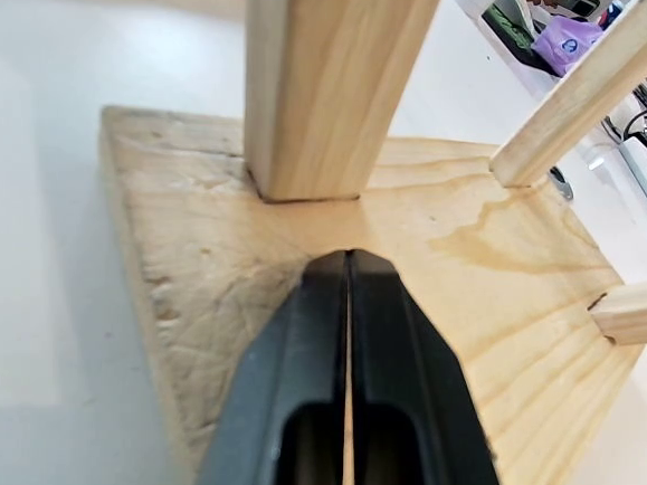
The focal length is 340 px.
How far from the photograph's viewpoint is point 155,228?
8.7 cm

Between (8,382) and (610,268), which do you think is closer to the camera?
(8,382)

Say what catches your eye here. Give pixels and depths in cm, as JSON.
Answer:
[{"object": "seat board", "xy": [446, 246], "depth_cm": 13.4}]

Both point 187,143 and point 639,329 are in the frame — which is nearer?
point 187,143

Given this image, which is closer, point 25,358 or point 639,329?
point 25,358

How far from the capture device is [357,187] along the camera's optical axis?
119 millimetres

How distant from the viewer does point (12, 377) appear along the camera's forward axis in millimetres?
79

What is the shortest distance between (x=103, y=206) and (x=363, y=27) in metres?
0.090

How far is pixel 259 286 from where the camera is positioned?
9.1cm

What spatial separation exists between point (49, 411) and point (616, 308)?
0.220 meters

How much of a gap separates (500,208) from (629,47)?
0.297 feet

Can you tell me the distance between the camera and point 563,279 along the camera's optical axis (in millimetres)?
164

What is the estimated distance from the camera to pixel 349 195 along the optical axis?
121 millimetres

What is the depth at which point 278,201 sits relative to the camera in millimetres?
108

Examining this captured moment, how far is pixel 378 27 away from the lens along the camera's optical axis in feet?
0.277

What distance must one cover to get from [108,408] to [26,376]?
0.019m

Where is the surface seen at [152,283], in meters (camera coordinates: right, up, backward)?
(-0.039, -0.009, -0.080)

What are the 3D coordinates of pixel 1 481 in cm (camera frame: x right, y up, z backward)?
(-6.6, -4.9, -7.0)
